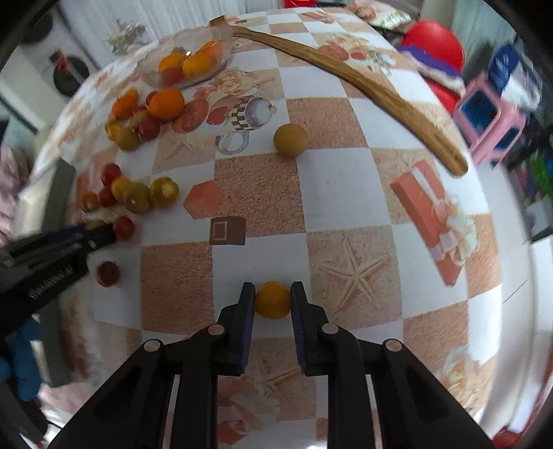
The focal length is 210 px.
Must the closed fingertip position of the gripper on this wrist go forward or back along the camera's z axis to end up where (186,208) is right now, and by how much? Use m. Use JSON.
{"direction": "forward", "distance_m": 0.023}

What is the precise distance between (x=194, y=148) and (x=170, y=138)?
37mm

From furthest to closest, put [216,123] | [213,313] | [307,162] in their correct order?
[216,123]
[307,162]
[213,313]

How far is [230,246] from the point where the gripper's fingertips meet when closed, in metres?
0.043

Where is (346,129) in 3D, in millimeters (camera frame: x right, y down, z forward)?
(64, -91, 157)

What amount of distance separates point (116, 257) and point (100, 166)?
0.128 m

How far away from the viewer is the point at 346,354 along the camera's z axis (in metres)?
0.061

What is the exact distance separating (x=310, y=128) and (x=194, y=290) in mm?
156

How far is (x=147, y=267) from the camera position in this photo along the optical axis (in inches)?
5.67

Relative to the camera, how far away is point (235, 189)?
5.97 inches

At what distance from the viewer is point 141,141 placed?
0.181 metres

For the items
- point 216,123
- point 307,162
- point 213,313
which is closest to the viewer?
point 213,313

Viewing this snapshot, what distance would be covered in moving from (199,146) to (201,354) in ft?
0.535

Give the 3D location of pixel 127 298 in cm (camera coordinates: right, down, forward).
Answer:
(-11.7, 5.1, 13.9)

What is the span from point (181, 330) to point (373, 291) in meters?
0.133

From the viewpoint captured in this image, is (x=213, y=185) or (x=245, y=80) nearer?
(x=213, y=185)

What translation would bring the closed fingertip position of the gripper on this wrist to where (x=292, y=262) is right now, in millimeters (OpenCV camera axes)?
(12, -20, 5)

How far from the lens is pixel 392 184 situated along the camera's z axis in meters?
0.140

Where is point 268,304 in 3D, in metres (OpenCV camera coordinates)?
(-0.002, 0.038, 0.113)

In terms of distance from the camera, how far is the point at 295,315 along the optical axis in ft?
0.317

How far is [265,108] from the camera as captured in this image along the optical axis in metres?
0.171

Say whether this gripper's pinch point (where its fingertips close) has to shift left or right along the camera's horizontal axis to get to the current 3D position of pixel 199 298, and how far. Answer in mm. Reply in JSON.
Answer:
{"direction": "left", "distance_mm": 50}

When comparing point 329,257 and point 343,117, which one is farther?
point 343,117

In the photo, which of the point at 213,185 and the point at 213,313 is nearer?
the point at 213,313

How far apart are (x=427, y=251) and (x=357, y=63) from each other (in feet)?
0.767

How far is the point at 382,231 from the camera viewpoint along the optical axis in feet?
0.434

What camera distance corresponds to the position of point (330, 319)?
0.402 feet
